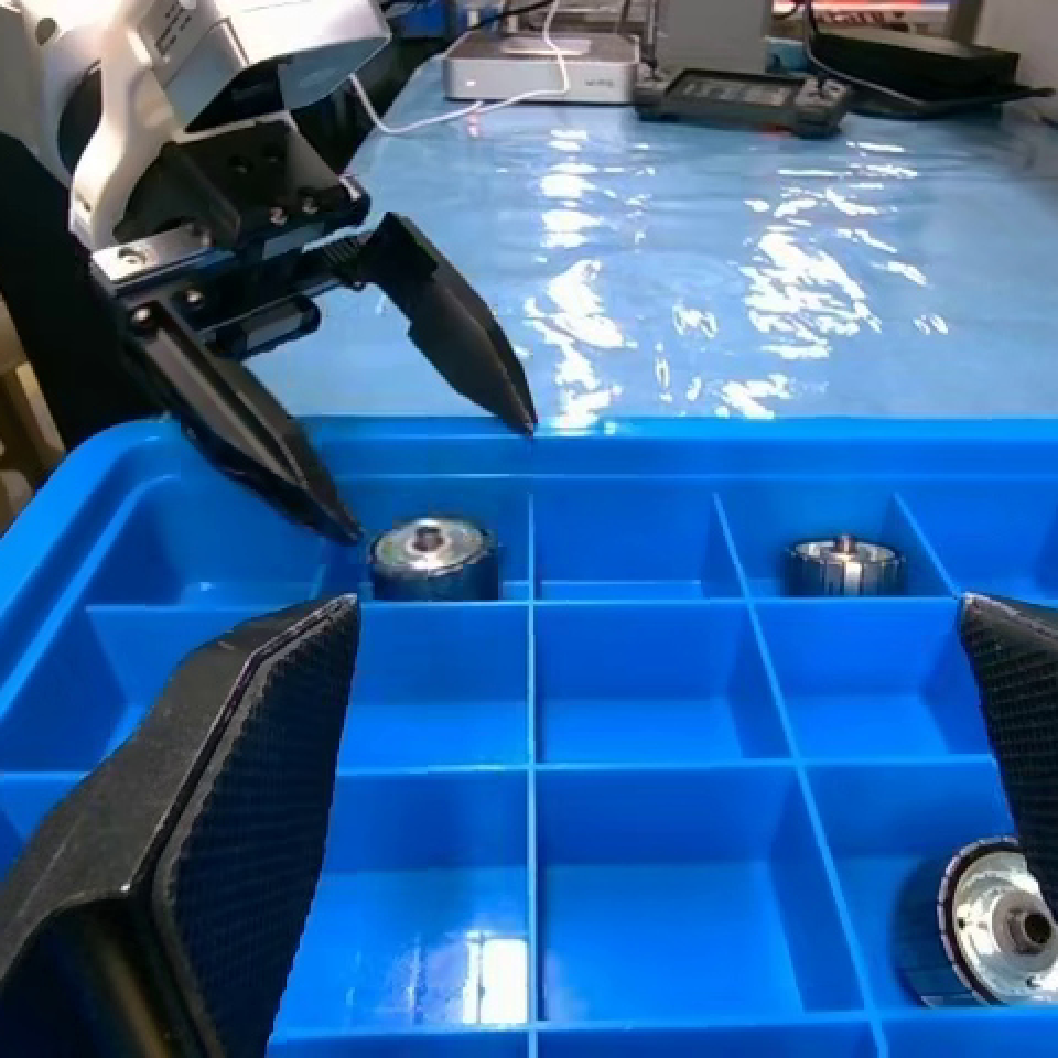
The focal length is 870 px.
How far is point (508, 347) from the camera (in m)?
0.247
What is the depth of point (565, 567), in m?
0.263
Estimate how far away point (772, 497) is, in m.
0.251
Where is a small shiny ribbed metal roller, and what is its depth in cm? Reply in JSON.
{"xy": [845, 563], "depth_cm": 23.7}
